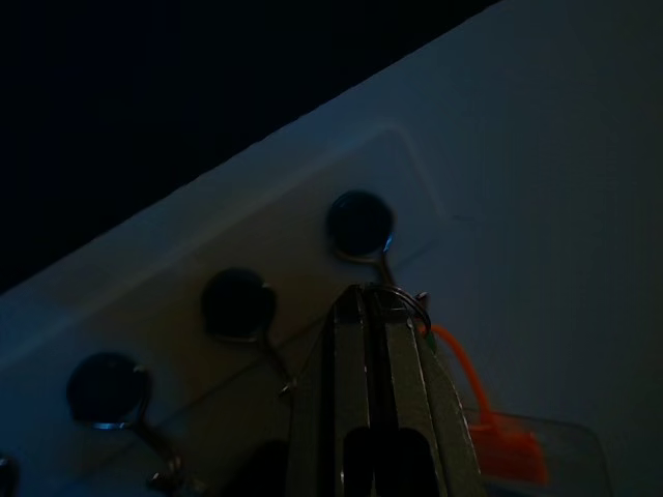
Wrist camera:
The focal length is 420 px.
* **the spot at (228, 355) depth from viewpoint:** 11.6 centimetres
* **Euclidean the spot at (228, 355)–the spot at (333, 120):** 7.2 centimetres
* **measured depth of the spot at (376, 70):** 12.3 centimetres
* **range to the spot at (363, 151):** 12.1 centimetres
